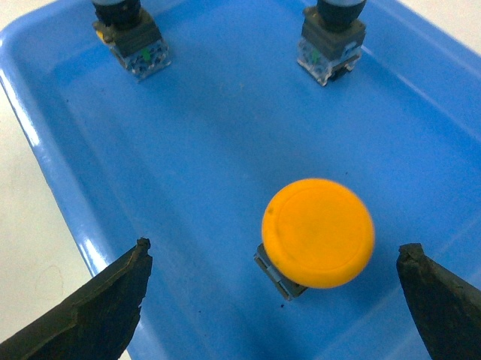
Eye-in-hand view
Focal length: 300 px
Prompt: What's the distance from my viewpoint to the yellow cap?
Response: 9.9cm

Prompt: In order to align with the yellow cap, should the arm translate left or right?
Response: right

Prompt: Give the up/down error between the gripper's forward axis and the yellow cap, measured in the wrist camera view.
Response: 0.8cm up

